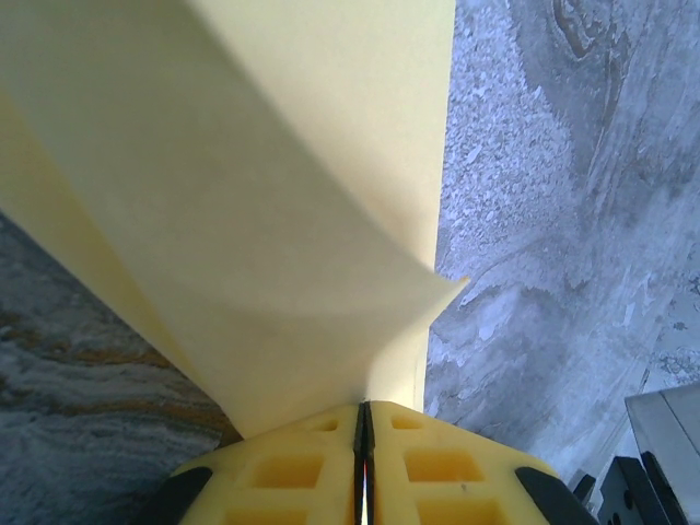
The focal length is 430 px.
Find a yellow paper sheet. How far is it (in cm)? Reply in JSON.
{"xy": [224, 230], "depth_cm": 5.8}
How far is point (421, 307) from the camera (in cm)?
9.8
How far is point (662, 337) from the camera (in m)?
0.543
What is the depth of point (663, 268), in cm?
36.3
